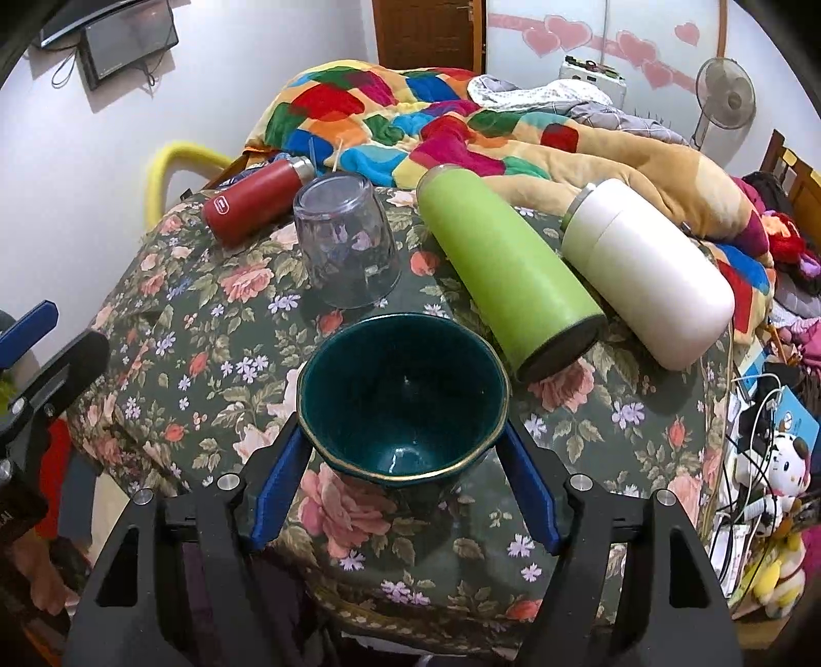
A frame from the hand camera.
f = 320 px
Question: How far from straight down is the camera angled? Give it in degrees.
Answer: 32 degrees

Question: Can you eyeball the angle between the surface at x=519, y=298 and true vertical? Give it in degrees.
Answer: 49 degrees

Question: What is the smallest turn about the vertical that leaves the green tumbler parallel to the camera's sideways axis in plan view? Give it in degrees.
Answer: 70 degrees

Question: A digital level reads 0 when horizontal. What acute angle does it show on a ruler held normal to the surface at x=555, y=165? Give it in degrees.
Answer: 67 degrees

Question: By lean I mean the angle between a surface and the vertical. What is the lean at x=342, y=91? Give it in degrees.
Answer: 61 degrees

